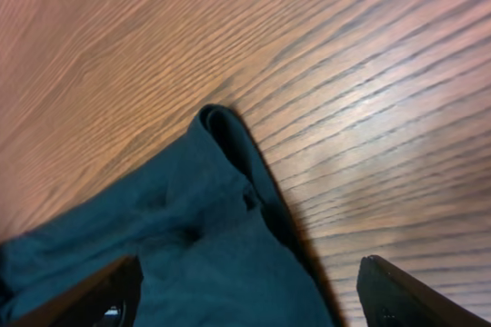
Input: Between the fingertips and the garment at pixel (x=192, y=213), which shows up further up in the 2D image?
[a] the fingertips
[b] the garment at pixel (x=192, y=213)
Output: b
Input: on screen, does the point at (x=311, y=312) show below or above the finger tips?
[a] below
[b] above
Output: a
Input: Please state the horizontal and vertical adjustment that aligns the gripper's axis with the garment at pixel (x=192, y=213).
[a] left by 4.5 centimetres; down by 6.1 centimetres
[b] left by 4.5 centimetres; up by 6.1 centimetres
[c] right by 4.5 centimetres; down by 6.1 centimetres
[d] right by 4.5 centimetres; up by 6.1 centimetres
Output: a
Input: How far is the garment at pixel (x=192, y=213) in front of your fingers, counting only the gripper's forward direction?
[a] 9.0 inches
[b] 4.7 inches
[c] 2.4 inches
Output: b
